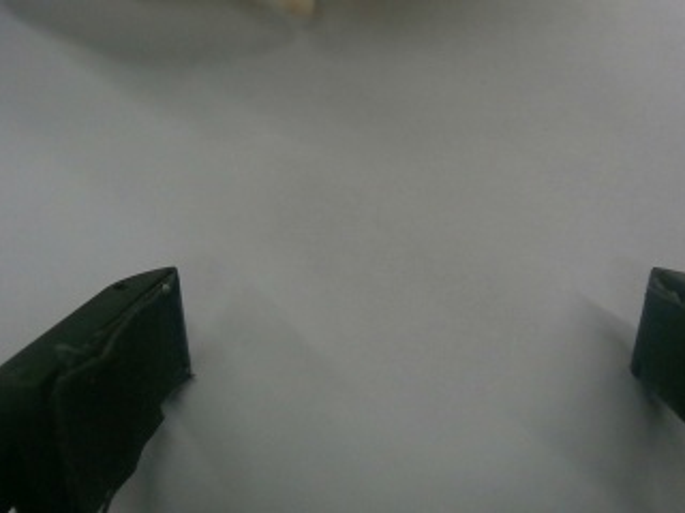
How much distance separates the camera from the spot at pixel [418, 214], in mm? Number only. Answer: 133
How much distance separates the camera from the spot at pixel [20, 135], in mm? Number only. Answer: 148
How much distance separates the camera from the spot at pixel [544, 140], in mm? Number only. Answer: 142
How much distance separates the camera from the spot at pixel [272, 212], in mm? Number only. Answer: 134
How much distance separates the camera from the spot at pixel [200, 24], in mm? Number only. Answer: 168
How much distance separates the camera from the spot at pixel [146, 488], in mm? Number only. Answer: 103
